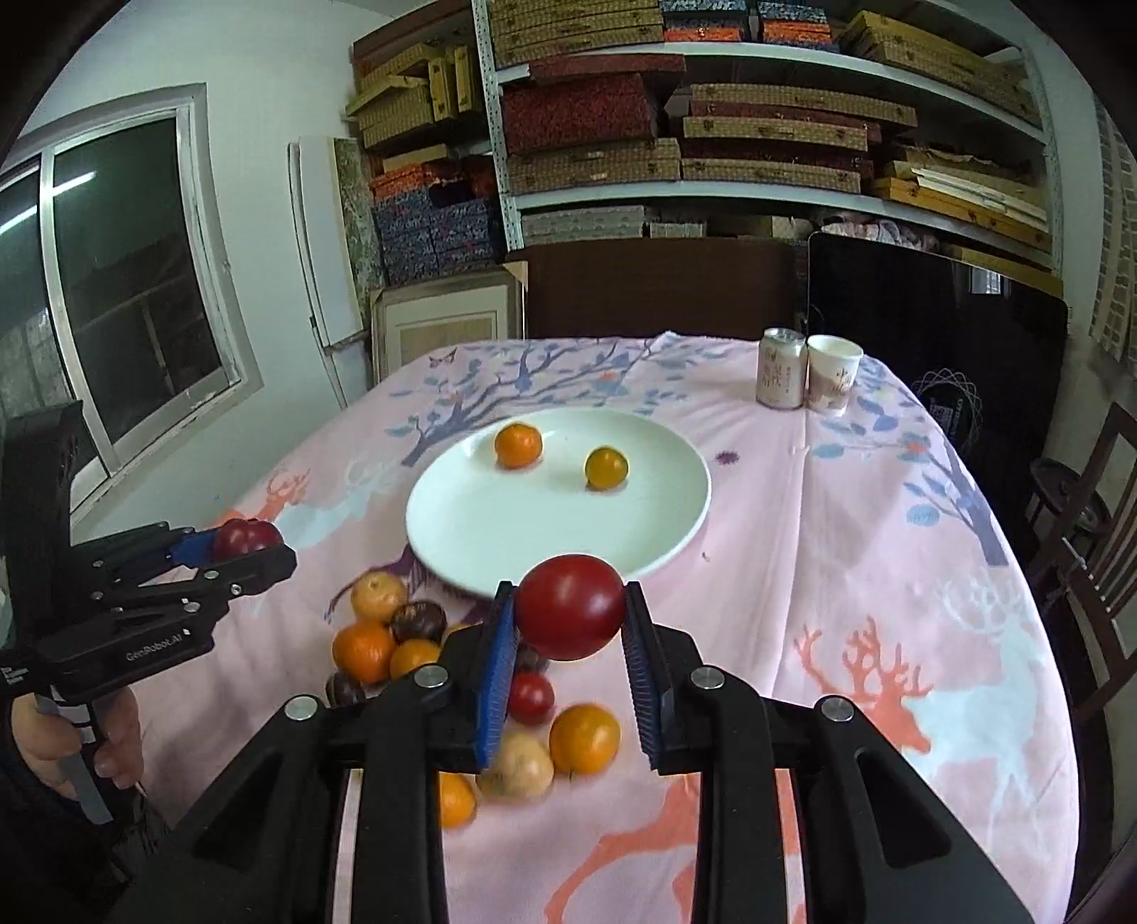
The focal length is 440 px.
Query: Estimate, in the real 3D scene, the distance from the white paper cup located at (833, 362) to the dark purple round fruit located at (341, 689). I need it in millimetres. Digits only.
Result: 554
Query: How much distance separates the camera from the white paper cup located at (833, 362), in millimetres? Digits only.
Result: 428
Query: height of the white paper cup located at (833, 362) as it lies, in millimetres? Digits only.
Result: 82
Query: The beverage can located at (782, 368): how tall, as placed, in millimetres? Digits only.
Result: 84
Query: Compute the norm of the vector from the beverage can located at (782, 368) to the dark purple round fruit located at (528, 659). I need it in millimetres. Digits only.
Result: 430
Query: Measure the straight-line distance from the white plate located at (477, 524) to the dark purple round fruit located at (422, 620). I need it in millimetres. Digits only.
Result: 116
